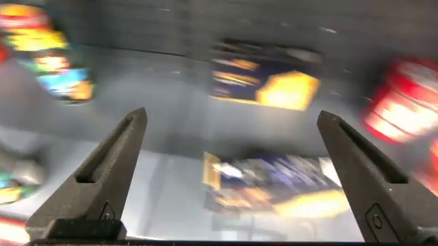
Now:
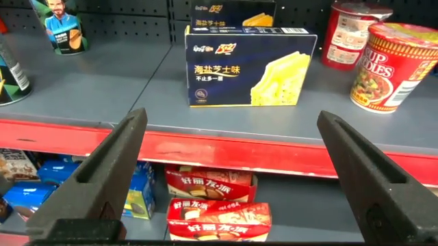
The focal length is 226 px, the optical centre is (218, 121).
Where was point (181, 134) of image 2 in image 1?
out of view
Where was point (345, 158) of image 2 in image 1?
on the gripper
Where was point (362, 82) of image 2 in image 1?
hidden
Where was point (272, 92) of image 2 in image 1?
[304, 204]
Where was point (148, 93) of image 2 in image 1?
[167, 180]
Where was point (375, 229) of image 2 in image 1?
on the gripper
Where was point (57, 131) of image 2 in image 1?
hidden
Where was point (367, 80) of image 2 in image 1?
hidden
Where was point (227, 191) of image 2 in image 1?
hidden
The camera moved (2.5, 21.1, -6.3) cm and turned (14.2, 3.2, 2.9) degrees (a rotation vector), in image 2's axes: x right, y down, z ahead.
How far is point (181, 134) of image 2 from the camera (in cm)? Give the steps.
Match in image 1: out of view, so can't triangulate
Estimated depth ≈ 28.7 cm
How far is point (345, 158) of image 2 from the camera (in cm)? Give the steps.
Match in image 1: it moves with the camera, so can't triangulate
Estimated depth ≈ 9.8 cm
